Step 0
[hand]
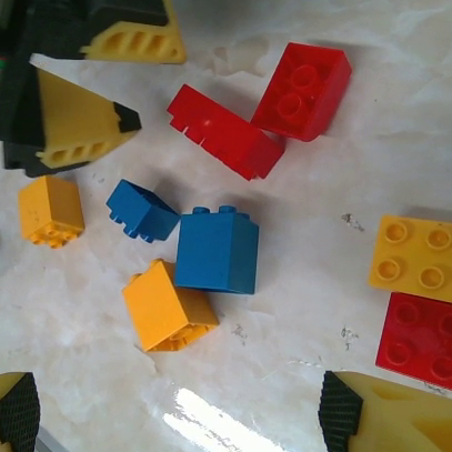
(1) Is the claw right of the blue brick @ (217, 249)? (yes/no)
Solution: No.
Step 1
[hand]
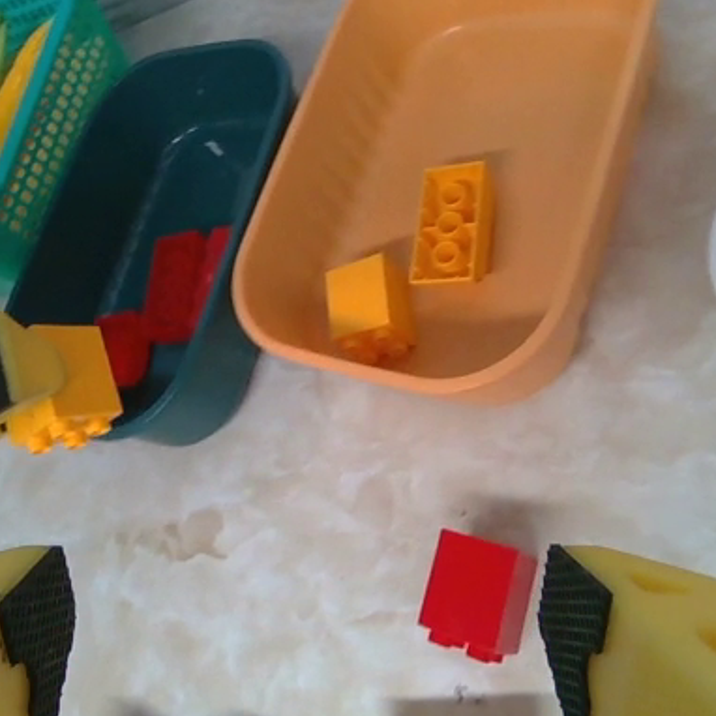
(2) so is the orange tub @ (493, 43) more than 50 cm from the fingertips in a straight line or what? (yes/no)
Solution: No.
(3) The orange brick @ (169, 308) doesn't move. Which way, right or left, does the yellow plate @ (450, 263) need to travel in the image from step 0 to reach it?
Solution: Left.
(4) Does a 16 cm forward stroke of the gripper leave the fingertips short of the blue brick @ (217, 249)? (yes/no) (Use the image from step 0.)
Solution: No.
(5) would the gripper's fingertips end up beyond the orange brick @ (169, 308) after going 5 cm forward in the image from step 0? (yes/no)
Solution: No.
